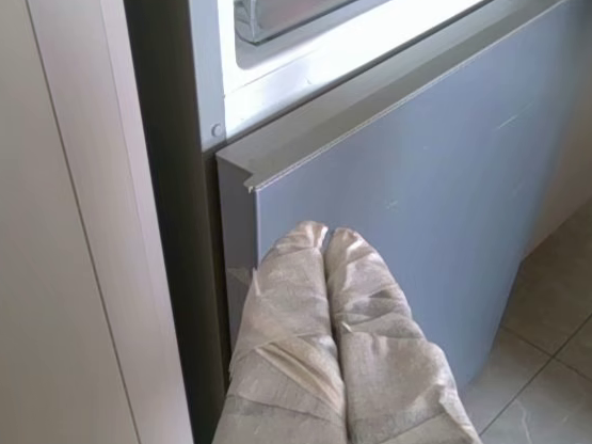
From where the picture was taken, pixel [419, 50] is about 71 centimetres away.
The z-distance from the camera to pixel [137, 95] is 51 centimetres.
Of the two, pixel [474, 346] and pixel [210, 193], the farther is pixel [474, 346].
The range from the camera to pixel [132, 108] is 52 centimetres.
